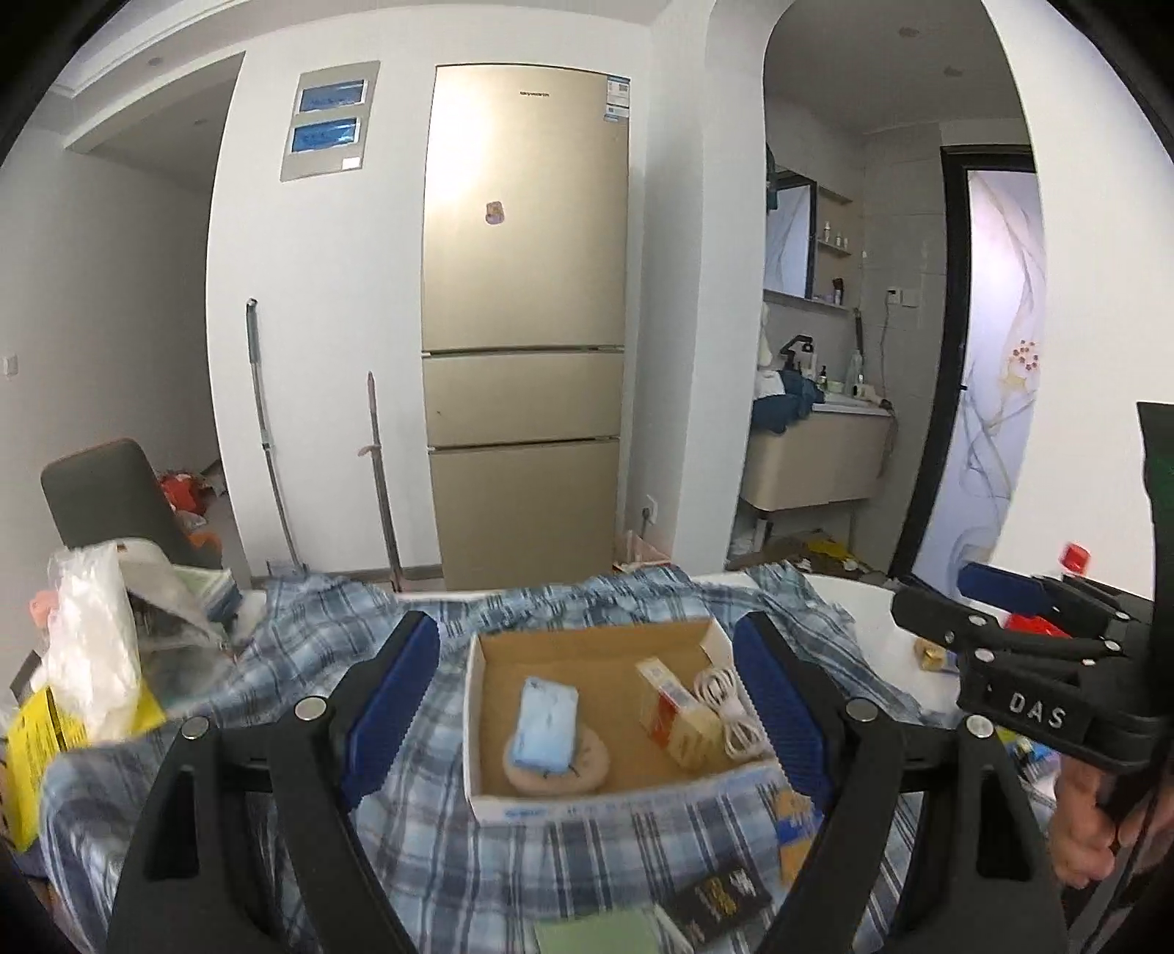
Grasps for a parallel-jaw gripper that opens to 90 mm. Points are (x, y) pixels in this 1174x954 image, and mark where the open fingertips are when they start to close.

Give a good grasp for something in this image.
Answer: [[663, 763], [740, 738]]

